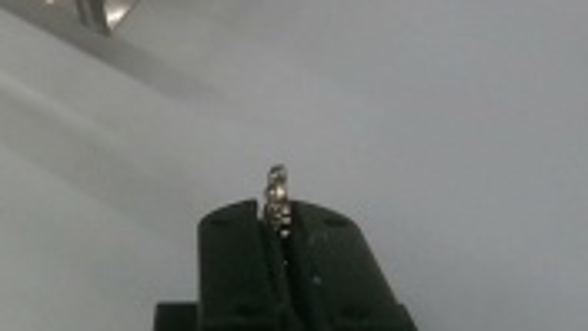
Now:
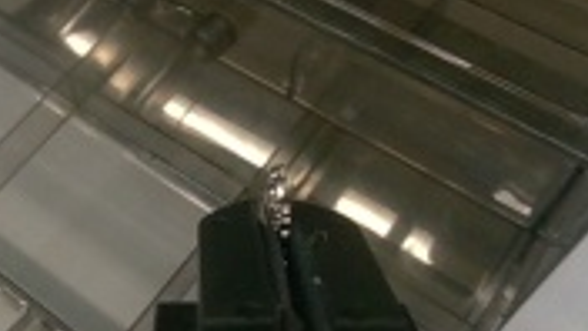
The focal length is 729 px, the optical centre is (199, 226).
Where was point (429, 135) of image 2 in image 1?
out of view
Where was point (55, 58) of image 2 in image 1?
out of view
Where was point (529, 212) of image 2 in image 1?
out of view
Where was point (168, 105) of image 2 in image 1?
out of view
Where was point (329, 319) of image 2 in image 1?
on the gripper
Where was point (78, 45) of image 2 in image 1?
out of view
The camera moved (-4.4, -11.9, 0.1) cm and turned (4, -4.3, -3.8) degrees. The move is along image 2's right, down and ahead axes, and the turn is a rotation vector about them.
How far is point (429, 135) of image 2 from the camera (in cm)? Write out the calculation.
Match in image 1: out of view, so can't triangulate
Depth ≈ 17.8 cm
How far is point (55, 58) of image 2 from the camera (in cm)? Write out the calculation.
Match in image 1: out of view, so can't triangulate
Depth ≈ 26.7 cm
